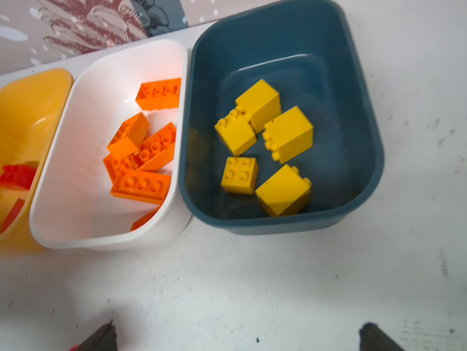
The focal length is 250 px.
Question: Going by the image alone, is the dark teal plastic tub located at (287,43) on the right or the left of the white tub located at (78,216)?
Answer: Right

Question: Does the small yellow brick located at (233,128) measure over 1.7 centimetres across? Yes or no?
Answer: Yes

Question: To bring the white tub located at (78,216) to the small yellow brick located at (233,128), should the robot move it toward the left or the right side of the image?
Answer: Right

